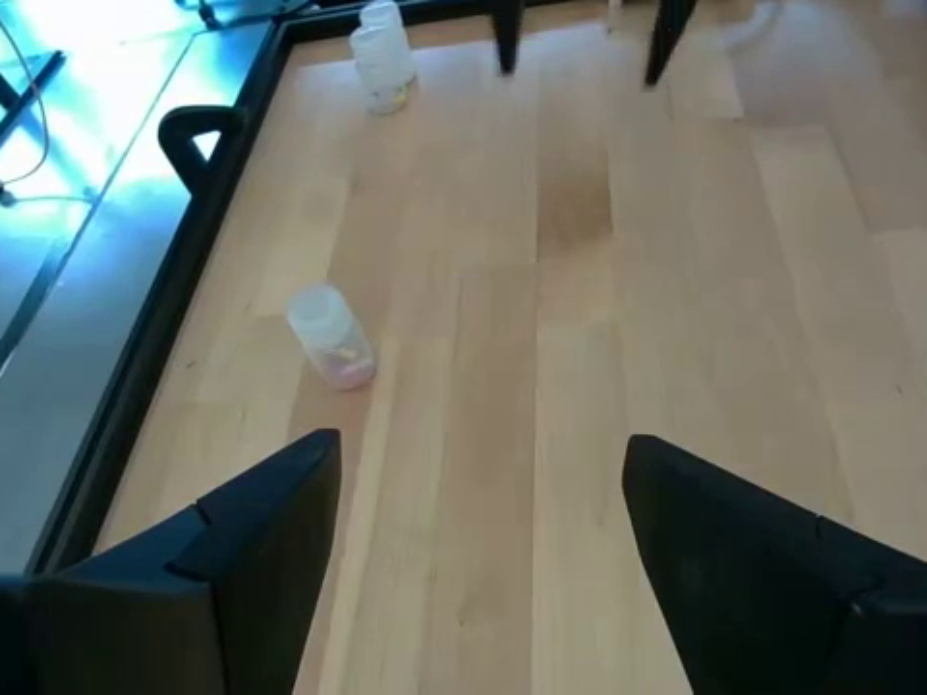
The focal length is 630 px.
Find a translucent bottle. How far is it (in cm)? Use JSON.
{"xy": [327, 327], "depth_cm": 32.8}
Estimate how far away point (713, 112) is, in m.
0.442
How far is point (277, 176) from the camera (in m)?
0.505
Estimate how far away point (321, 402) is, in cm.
37.1
